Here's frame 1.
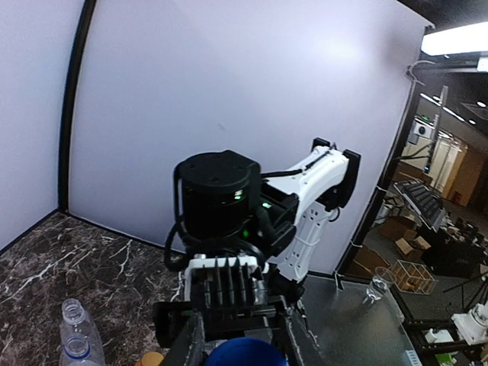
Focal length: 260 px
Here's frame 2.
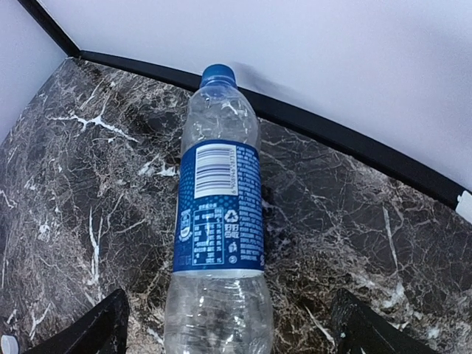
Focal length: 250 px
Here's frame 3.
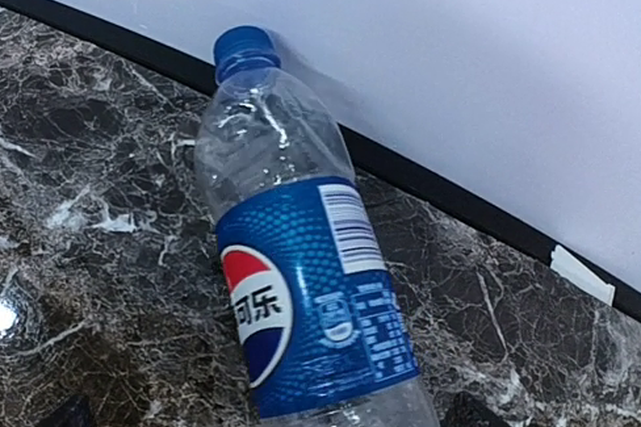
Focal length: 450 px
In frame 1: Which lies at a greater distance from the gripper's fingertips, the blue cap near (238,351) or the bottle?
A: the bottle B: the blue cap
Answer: A
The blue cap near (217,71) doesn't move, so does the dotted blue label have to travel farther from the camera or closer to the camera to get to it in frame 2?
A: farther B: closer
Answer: A
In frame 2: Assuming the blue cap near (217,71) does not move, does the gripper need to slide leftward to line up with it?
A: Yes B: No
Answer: A
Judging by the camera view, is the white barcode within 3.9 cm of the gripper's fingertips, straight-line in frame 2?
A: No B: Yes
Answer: A
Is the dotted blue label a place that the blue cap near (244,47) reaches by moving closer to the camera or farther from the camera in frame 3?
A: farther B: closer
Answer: B
